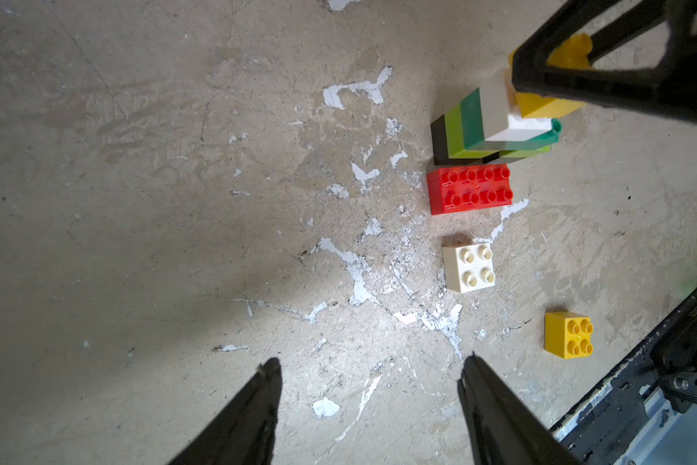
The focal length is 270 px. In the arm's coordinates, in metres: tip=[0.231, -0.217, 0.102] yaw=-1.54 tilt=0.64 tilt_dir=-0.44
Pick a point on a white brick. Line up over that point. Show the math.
White brick: pixel (469, 266)
Spot straight below the gripper: (333, 313)
Error right in the picture: about 0.097 m
Error up in the picture: about 0.029 m
Picture right, in the arm's axes = (cos(yaw), sin(yaw)) = (cos(-1.54), sin(-1.54)) = (0.031, -1.000)
Picture up, in the arm's axes = (-sin(yaw), cos(yaw)) = (1.000, 0.031)
Move = error right * picture right + error up * picture up = 0.097 * (0.031, -1.000) + 0.029 * (1.000, 0.031) = (0.032, -0.096) m
Goal = tip + move = (0.231, -0.217) + (0.032, -0.096) = (0.263, -0.313) m
Distance to move = sqrt(0.032^2 + (-0.096)^2) = 0.101 m
Lined up to begin with (within 0.02 m)? 0.101 >= 0.02, so no
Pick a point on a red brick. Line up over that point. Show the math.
Red brick: pixel (470, 189)
Spot straight below the gripper: (333, 313)
Error right in the picture: about 0.101 m
Error up in the picture: about 0.083 m
Picture right, in the arm's axes = (cos(yaw), sin(yaw)) = (cos(-1.54), sin(-1.54)) = (0.031, -1.000)
Picture up, in the arm's axes = (-sin(yaw), cos(yaw)) = (1.000, 0.031)
Move = error right * picture right + error up * picture up = 0.101 * (0.031, -1.000) + 0.083 * (1.000, 0.031) = (0.086, -0.098) m
Goal = tip + move = (0.231, -0.217) + (0.086, -0.098) = (0.317, -0.315) m
Distance to move = sqrt(0.086^2 + (-0.098)^2) = 0.130 m
Lined up to begin with (within 0.02 m)? 0.130 >= 0.02, so no
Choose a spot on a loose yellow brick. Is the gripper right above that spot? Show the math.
Loose yellow brick: pixel (568, 334)
Spot straight below the gripper: (333, 313)
Error right in the picture: about 0.198 m
Error up in the picture: about -0.027 m
Picture right, in the arm's axes = (cos(yaw), sin(yaw)) = (cos(-1.54), sin(-1.54)) = (0.031, -1.000)
Picture up, in the arm's axes = (-sin(yaw), cos(yaw)) = (1.000, 0.031)
Move = error right * picture right + error up * picture up = 0.198 * (0.031, -1.000) + (-0.027) * (1.000, 0.031) = (-0.021, -0.199) m
Goal = tip + move = (0.231, -0.217) + (-0.021, -0.199) = (0.210, -0.416) m
Distance to move = sqrt((-0.021)^2 + (-0.199)^2) = 0.200 m
Lined up (within 0.02 m)? 0.200 >= 0.02, so no
